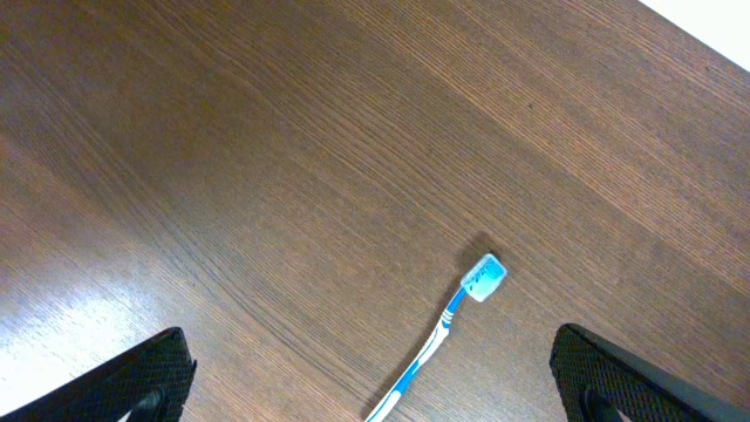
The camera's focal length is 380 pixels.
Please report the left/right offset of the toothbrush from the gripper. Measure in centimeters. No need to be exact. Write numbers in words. Nine centimetres to the right
